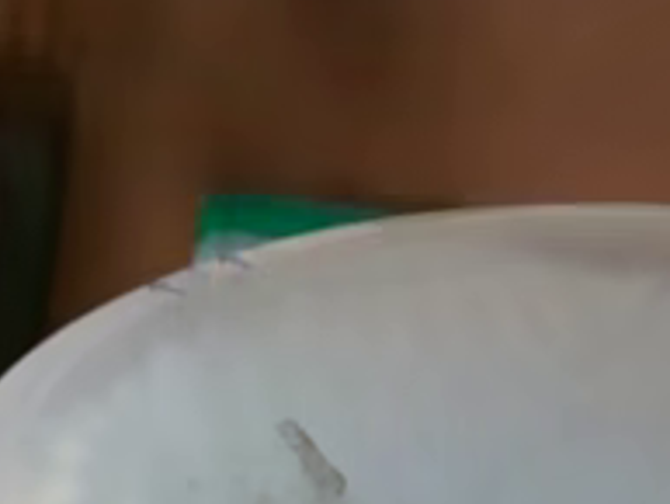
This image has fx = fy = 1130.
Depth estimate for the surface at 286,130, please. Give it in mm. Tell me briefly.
514 millimetres, roughly.

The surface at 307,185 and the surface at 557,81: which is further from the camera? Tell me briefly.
Probably the surface at 307,185.

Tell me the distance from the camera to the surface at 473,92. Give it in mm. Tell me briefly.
450 millimetres.

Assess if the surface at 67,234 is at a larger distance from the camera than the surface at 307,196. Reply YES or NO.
YES

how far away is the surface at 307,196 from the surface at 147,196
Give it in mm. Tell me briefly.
roughly 99 millimetres

